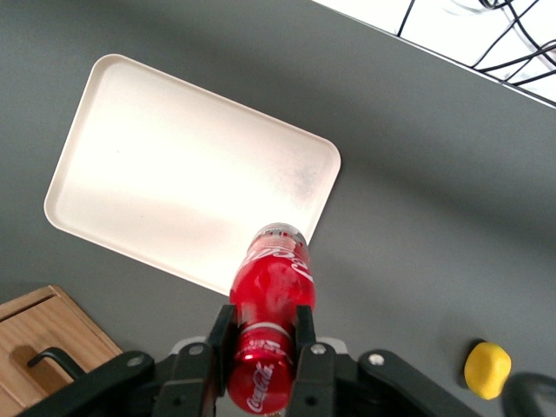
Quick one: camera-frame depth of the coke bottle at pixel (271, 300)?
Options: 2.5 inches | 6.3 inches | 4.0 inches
6.3 inches
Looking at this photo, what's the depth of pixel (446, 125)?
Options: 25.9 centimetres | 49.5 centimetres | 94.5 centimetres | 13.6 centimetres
49.5 centimetres
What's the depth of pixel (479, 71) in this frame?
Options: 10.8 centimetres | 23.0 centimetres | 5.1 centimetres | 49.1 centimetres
49.1 centimetres
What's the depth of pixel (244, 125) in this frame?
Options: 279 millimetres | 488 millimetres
488 millimetres
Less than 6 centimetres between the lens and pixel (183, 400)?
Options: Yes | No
No
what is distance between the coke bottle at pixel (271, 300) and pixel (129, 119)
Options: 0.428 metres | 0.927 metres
0.428 metres
